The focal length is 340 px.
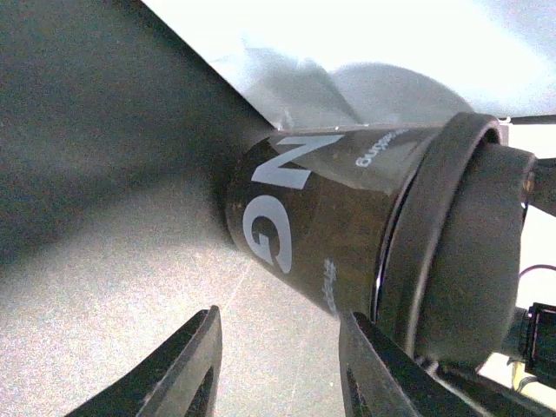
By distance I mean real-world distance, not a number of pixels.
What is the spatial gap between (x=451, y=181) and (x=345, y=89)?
2.69 inches

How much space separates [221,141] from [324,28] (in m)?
0.072

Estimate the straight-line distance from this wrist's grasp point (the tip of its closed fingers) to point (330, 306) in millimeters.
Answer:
20

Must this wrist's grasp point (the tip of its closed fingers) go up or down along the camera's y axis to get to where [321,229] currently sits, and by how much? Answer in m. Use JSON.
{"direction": "up", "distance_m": 0.027}

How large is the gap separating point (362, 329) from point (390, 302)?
0.51 inches

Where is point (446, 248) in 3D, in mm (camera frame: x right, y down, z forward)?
(41, 9, 82)

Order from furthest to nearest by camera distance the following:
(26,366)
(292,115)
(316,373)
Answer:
1. (316,373)
2. (292,115)
3. (26,366)

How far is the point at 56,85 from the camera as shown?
0.113 m

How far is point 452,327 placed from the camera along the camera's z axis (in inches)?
3.30

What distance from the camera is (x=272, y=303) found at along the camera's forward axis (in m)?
0.194

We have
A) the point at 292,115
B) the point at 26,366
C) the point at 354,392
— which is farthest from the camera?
the point at 292,115

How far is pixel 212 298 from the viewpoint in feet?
0.540

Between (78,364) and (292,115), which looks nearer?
(78,364)

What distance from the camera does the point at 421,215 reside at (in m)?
0.082

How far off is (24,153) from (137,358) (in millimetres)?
88

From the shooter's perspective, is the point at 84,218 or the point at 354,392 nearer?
the point at 354,392

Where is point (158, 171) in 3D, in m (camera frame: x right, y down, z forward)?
(-0.050, -0.016, 0.140)

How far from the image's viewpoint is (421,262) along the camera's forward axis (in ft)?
0.266

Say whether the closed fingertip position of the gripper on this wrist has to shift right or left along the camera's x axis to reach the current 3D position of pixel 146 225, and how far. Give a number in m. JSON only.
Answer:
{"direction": "left", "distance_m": 0.054}

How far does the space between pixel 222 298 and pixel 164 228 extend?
48mm

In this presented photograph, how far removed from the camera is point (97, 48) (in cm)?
12.1

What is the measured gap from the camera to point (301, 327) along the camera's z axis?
0.214 metres

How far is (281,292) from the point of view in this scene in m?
0.199

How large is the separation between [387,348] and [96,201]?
109mm

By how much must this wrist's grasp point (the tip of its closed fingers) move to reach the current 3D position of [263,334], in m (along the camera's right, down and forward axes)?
(-0.009, 0.036, 0.095)

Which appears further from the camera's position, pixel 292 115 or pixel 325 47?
pixel 292 115

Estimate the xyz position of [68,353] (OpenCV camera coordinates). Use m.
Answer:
(-0.076, 0.051, 0.121)
